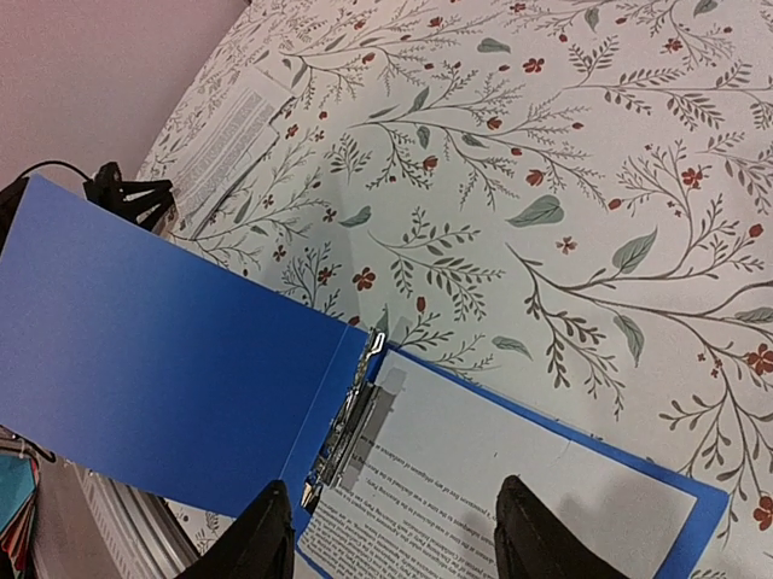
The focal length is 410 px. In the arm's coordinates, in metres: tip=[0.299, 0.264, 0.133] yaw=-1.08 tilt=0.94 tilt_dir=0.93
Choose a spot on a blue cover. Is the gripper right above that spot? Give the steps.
Blue cover: at (162, 370)
Spot straight below the gripper: (513, 466)
Offset right in the picture ≈ -0.174 m
Offset up in the picture ≈ 0.052 m
Picture right, in the arm's axes = (cos(yaw), sin(yaw)) = (cos(-1.08), sin(-1.08)) = (0.471, -0.882)
Picture up, in the arm's axes = (-sin(yaw), cos(yaw)) = (0.882, 0.471)
Move = offset right × picture right + offset up × picture up = -0.174 × (0.471, -0.882) + 0.052 × (0.882, 0.471) = (-0.036, 0.178) m
Goal = tip + move = (0.299, 0.264) + (-0.036, 0.178) = (0.263, 0.442) m
Distance to move = √((-0.036)² + 0.178²) = 0.182 m
Lined up (within 0.02 m)? 0.182 ≥ 0.02, so no
